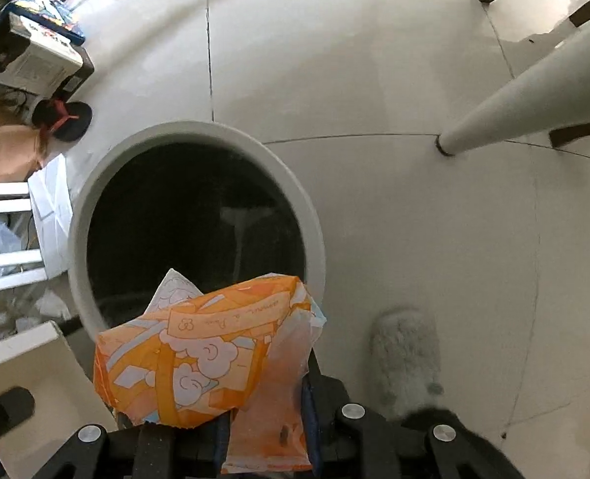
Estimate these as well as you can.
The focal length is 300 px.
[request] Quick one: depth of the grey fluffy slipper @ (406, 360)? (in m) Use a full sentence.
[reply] The camera is separated from the grey fluffy slipper @ (406, 360) by 0.455 m.
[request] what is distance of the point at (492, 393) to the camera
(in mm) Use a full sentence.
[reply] The point at (492, 393) appears at a camera distance of 436 mm.
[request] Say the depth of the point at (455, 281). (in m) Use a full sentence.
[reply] Measured from the camera, the point at (455, 281) is 0.441 m away.
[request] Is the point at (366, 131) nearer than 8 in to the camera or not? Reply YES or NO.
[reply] NO
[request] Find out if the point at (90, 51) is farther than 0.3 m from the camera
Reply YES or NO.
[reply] YES
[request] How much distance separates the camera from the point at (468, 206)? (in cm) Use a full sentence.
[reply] Measured from the camera, the point at (468, 206) is 43.3 cm away.
